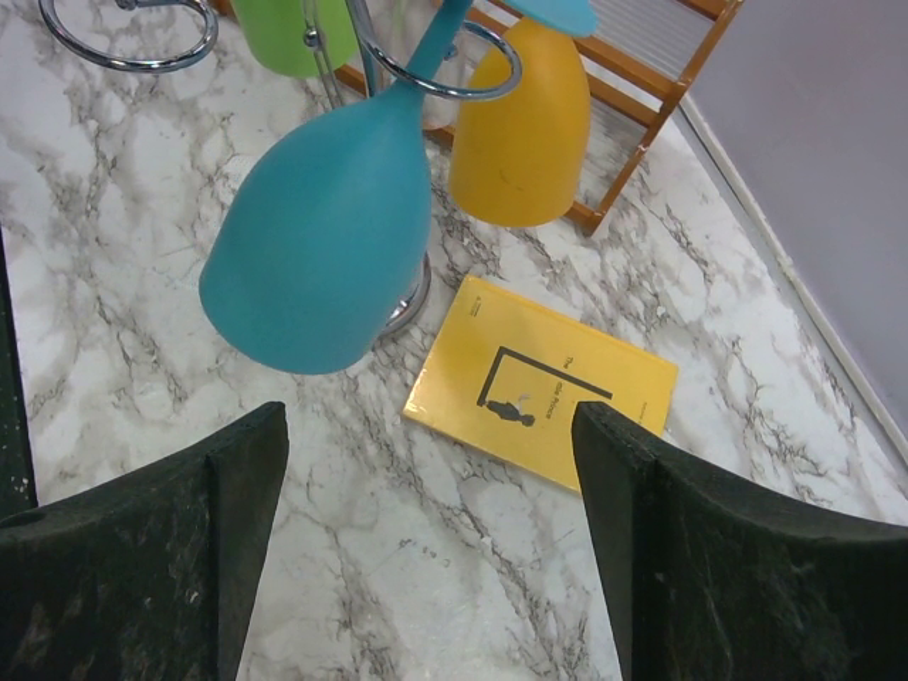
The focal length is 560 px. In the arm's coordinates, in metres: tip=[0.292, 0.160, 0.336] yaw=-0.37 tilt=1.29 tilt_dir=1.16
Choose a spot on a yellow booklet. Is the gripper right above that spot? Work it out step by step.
Yellow booklet: pixel (512, 365)
Going straight down, the gripper lands at: (383, 528)
Offset right in the image ≈ 0.106 m
Offset up in the image ≈ 0.136 m
Image right, in the arm's axes = (cos(yaw), sin(yaw)) = (cos(-0.37), sin(-0.37)) = (0.932, -0.362)
Image up, in the arm's axes = (-sin(yaw), cos(yaw)) = (0.362, 0.932)
Move = offset right × image right + offset up × image up = 0.106 × (0.932, -0.362) + 0.136 × (0.362, 0.932) = (0.148, 0.088) m
New position = tip + move = (0.292, 0.160) + (0.148, 0.088) = (0.440, 0.248) m
Length of the move = √(0.148² + 0.088²) = 0.172 m
Lined up (within 0.02 m)? 0.172 ≥ 0.02, so no
